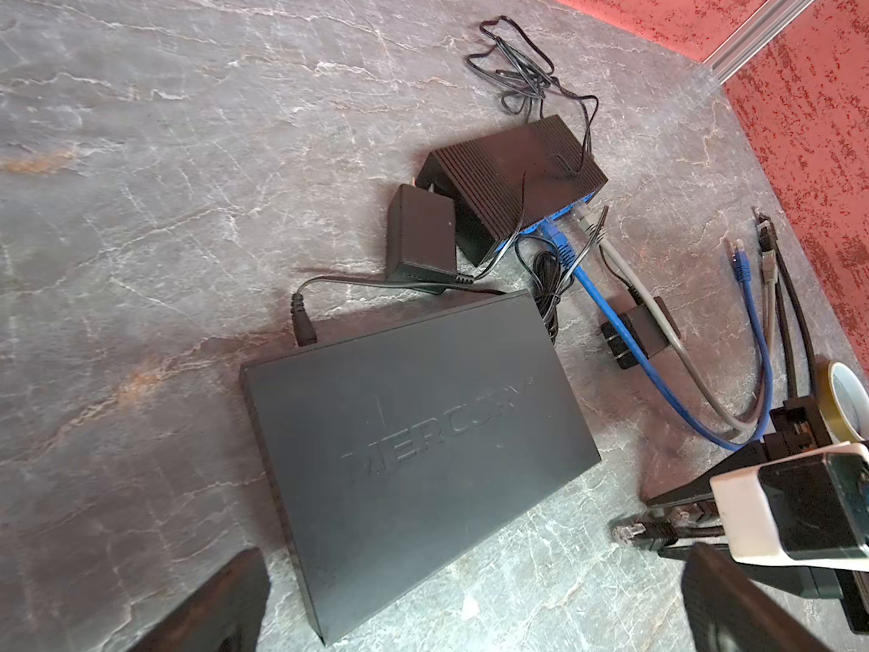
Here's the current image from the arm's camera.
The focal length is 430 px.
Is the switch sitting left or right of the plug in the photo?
Left.
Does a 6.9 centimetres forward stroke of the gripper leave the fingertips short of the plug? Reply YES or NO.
YES.
